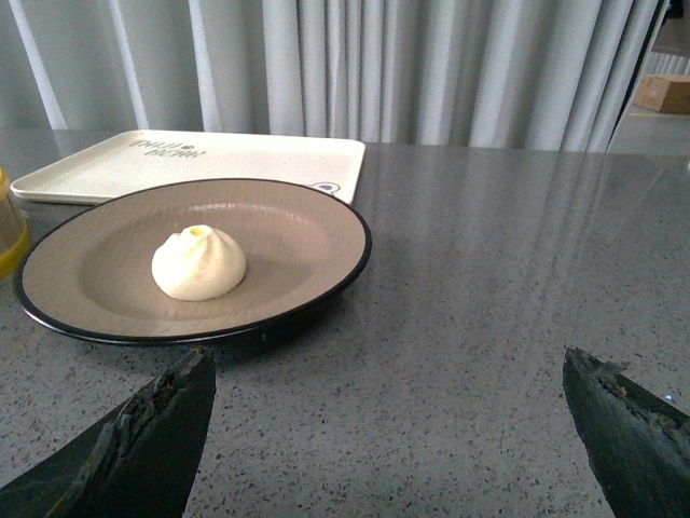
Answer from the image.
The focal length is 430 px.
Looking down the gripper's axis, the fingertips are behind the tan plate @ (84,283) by 14.5 centimetres.
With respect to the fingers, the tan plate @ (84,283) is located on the left.
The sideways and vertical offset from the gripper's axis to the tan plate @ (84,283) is 16.9 centimetres to the left and 7.2 centimetres down.
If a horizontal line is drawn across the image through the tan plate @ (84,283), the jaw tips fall below it.
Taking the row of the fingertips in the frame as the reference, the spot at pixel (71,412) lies below it.
